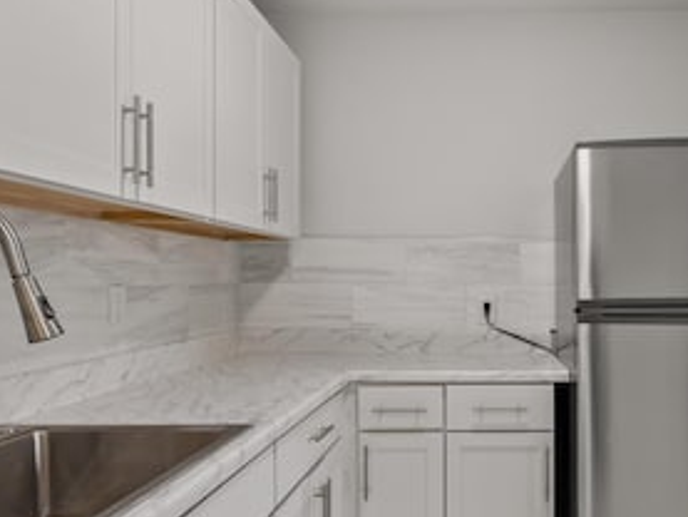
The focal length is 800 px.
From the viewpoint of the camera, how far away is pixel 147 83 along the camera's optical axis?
1.98 metres

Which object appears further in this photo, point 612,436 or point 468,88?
point 468,88

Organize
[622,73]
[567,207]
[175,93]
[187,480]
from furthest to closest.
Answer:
[622,73], [567,207], [175,93], [187,480]

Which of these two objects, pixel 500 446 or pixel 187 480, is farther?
pixel 500 446

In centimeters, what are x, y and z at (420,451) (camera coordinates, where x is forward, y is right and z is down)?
(278, 28, 68)

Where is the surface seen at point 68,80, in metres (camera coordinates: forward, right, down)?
(1.61, -0.50, -0.33)

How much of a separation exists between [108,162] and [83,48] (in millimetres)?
233

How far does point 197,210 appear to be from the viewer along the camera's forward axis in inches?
90.7

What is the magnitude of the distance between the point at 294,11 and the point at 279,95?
27.1 inches

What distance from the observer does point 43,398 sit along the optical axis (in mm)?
2101

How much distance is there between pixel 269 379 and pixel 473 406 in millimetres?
703

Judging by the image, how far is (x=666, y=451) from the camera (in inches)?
93.9

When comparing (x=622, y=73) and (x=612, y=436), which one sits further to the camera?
(x=622, y=73)

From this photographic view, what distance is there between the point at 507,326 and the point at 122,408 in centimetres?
184

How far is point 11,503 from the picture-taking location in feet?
5.66

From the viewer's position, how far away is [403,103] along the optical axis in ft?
11.8

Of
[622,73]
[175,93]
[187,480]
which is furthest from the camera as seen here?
[622,73]

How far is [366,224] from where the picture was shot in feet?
11.9

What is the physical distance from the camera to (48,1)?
5.06 feet

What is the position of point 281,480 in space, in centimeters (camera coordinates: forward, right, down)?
(194, -14, 53)

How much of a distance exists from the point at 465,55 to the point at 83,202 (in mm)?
2121

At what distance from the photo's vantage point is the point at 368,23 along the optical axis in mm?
3639

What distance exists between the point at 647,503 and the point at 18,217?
6.42ft
